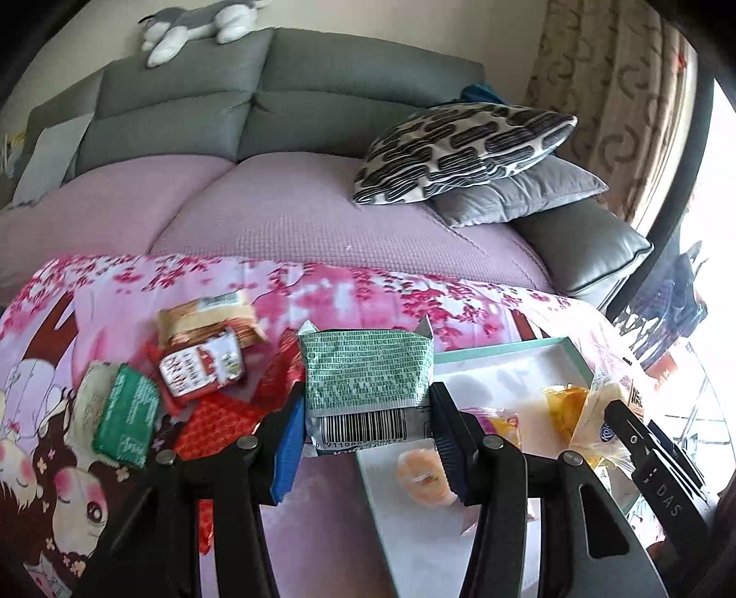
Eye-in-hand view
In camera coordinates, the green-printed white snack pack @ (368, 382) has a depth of 0.108 m.
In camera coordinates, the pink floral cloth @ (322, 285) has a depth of 0.307 m.
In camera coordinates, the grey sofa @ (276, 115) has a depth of 0.663 m.
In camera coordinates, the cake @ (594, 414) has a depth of 0.153 m.
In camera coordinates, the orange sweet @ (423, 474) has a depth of 0.161 m.
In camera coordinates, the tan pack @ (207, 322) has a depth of 0.202 m.
